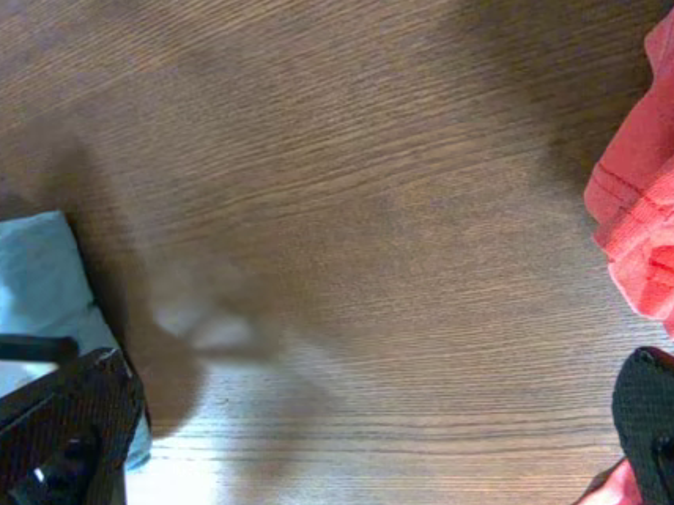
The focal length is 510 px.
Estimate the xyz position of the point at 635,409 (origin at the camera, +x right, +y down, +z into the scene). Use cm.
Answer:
(5.4, 2.9, 8.9)

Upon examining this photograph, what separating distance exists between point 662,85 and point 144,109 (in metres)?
0.28

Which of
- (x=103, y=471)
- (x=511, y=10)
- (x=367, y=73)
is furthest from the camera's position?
(x=367, y=73)

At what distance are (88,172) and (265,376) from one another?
181mm

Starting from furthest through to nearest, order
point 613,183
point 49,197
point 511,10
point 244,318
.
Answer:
point 49,197 > point 244,318 > point 511,10 > point 613,183

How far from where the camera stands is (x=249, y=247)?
1.056ft

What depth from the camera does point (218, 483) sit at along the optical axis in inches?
15.70

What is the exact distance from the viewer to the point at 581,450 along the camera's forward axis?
277mm

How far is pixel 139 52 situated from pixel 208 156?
0.238 ft

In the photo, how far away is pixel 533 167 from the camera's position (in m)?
0.24

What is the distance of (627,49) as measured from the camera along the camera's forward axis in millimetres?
213

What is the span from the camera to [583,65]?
222 mm

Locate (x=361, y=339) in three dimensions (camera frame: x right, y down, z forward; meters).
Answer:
(0.015, 0.053, 0.310)

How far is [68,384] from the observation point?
0.08 meters

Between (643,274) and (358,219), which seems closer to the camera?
(643,274)

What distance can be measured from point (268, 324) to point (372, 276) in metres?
0.08

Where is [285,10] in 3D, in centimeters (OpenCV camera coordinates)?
(-2.6, -12.6, 26.8)

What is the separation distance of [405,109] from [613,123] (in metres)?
0.10

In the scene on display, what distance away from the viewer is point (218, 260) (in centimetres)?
33.4

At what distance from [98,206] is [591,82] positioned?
31.2cm

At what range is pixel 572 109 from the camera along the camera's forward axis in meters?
0.23

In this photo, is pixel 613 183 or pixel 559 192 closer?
pixel 613 183

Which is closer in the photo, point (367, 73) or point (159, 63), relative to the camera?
point (367, 73)
